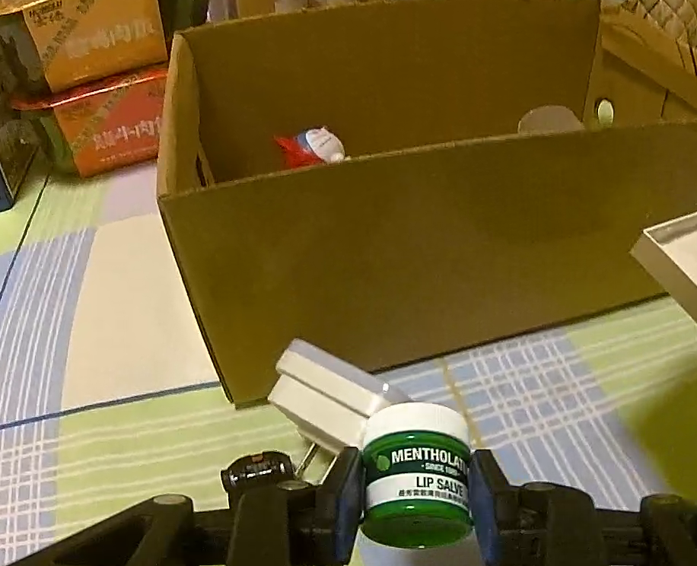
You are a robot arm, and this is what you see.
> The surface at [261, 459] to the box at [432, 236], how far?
approximately 12.7 centimetres
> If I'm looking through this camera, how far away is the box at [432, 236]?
approximately 23.8 centimetres
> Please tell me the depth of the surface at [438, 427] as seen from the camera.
approximately 14.0 centimetres
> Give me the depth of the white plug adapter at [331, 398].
approximately 21.7 centimetres
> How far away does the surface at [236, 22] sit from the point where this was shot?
approximately 34.8 centimetres
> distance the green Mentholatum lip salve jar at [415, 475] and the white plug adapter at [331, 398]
approximately 9.1 centimetres
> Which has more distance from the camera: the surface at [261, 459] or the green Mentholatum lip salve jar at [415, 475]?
the surface at [261, 459]
